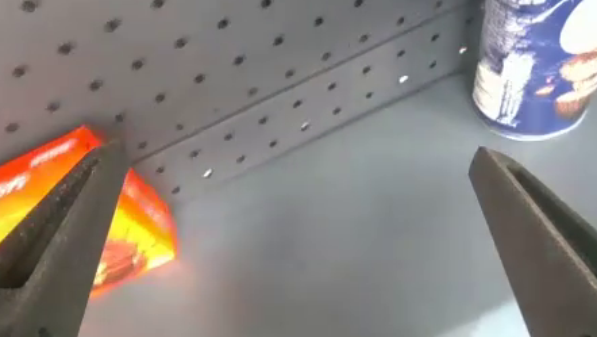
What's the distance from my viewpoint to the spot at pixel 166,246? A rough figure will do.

278 millimeters

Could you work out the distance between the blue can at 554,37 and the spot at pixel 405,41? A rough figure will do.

87 millimeters

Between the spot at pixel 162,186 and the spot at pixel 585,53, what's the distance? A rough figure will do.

255 millimeters

